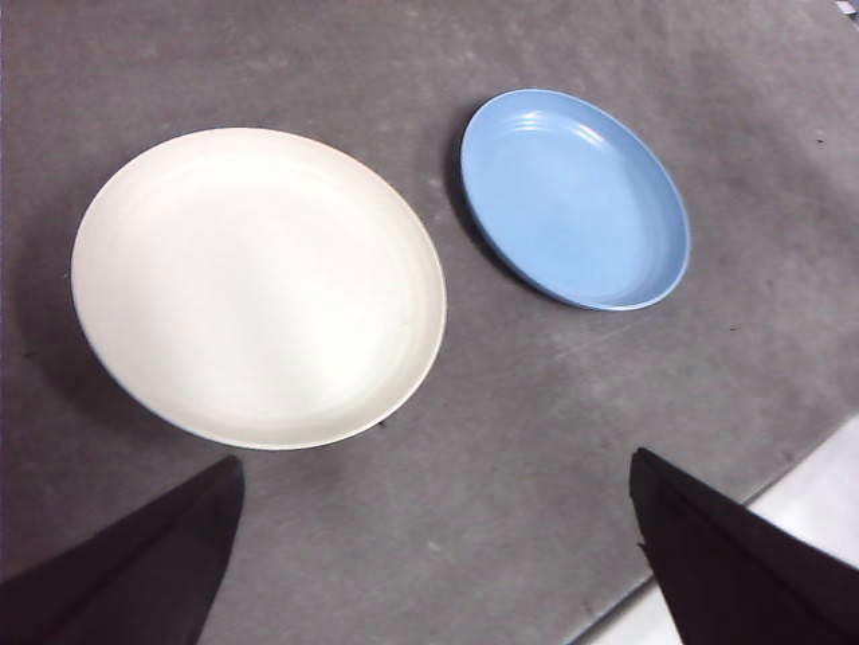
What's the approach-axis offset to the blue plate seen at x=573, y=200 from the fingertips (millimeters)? The forward offset of the blue plate seen at x=573, y=200 from the gripper's fingertips along the tool axis is 388 millimeters.
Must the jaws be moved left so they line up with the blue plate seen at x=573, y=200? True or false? false
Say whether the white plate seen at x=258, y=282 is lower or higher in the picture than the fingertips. In the picture, the white plate seen at x=258, y=282 appears higher than the fingertips.
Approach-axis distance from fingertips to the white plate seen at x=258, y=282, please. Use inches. The forward distance from the fingertips along the tool axis to the white plate seen at x=258, y=282 is 9.5 inches.
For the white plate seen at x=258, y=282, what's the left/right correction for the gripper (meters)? To line the gripper up with the white plate seen at x=258, y=282, it needs to move 0.109 meters to the left.
